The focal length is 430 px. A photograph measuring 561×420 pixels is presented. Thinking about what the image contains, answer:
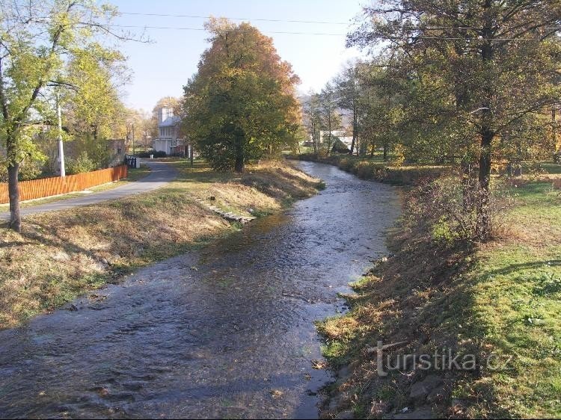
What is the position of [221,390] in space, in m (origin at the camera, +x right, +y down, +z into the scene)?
(-1.16, 3.52, 8.34)

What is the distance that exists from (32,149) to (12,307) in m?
5.03

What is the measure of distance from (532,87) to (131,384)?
13.8 m

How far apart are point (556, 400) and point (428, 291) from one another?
18.2ft

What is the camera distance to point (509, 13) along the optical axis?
13.8 m

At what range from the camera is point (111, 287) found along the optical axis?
14.8 metres

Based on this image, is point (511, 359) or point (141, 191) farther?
point (141, 191)

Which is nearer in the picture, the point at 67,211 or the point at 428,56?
the point at 428,56

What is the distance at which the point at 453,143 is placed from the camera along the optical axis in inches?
555

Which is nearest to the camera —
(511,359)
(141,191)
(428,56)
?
(511,359)

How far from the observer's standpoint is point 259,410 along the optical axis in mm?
7652

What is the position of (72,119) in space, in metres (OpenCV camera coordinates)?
(-21.75, -9.45, 44.81)

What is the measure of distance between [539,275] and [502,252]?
73.9 inches

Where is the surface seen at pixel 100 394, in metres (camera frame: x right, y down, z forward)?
(-3.49, 3.58, 8.30)

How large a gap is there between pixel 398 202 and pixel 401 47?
16.9 metres

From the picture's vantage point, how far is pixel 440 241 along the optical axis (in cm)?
1431

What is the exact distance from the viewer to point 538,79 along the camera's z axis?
43.6ft

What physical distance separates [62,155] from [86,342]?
21445mm

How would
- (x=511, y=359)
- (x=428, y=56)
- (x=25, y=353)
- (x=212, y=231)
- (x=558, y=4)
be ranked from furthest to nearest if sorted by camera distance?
(x=212, y=231) → (x=428, y=56) → (x=558, y=4) → (x=25, y=353) → (x=511, y=359)

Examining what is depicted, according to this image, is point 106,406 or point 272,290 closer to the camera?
point 106,406

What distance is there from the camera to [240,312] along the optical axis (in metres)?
12.3

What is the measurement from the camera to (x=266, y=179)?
36844mm

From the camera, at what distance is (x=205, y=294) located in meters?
13.8
